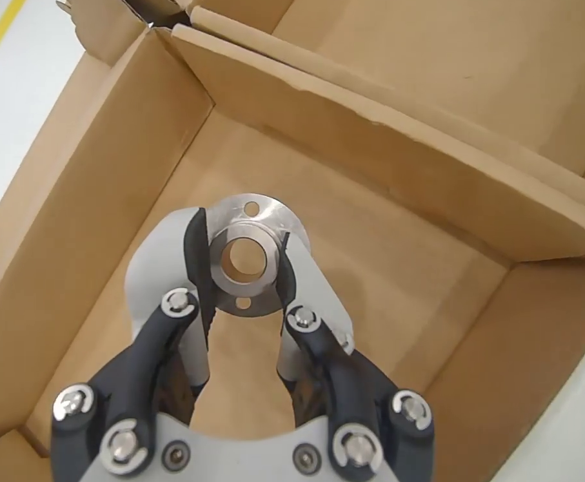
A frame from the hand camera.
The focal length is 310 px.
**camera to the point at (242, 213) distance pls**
13.0 cm.

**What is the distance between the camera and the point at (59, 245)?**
16.5 cm.

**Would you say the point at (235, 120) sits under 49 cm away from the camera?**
Yes.

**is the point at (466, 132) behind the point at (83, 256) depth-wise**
No.

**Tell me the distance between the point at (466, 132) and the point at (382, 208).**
6.8 cm.

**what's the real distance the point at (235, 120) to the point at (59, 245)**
13.8 cm.

